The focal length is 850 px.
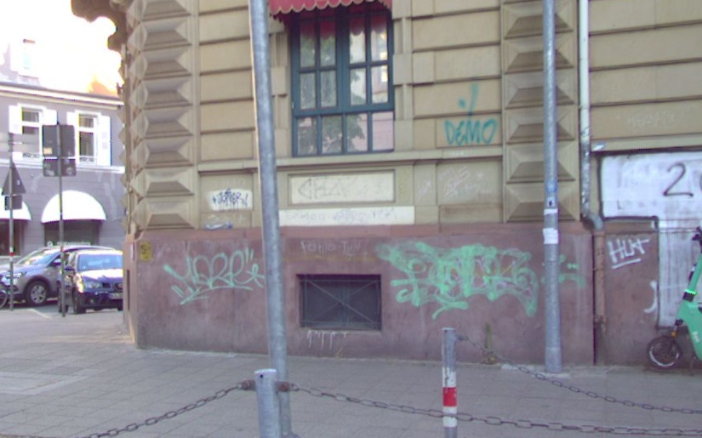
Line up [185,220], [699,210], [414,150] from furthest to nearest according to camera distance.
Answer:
[185,220] → [414,150] → [699,210]

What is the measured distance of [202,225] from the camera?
9.13 meters

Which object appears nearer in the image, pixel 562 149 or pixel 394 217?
pixel 562 149

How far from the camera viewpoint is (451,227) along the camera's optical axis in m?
8.25

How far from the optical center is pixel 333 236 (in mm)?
8501

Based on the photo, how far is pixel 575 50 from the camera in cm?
799

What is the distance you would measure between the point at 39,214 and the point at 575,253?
32.9 meters

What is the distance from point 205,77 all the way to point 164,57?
49 centimetres

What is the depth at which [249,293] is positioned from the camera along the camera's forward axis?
8.79 meters

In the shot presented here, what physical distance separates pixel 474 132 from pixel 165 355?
3853 millimetres

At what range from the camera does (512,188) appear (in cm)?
813

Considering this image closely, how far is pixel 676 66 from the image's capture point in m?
7.85

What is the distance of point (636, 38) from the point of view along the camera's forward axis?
26.1 feet

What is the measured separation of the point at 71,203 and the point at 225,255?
30213mm

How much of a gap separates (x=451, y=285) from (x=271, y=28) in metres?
5.63

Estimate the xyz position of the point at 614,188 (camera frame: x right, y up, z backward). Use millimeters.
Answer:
(2363, 261, -8031)

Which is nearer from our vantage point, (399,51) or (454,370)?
(454,370)

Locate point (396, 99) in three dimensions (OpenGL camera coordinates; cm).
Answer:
(43, 116, -861)

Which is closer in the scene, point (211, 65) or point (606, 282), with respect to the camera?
point (606, 282)

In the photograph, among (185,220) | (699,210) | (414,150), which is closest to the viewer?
(699,210)

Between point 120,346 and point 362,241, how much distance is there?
331 centimetres

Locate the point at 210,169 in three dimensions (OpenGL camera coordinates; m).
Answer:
(-1.53, 0.52, -9.10)

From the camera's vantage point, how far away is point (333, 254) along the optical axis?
8.51 meters
